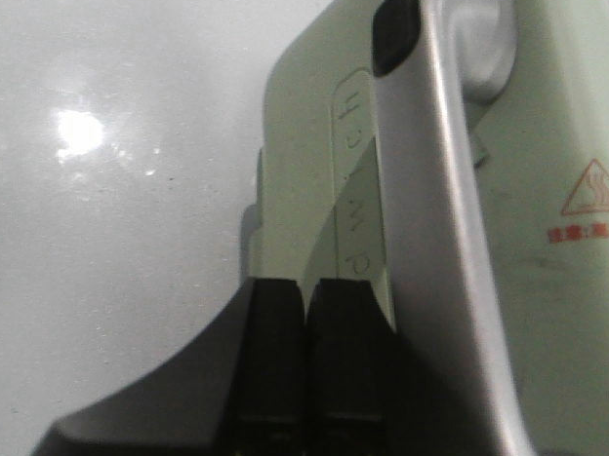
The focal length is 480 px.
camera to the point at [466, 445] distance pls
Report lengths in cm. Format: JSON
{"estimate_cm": 6.8}
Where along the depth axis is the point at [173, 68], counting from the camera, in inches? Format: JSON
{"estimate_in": 13.9}
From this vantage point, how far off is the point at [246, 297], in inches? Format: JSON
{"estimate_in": 4.1}
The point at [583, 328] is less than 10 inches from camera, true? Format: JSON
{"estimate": true}
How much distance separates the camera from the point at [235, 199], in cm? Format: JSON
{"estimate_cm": 34.4}
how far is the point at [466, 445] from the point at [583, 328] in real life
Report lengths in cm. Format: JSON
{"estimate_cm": 5.8}
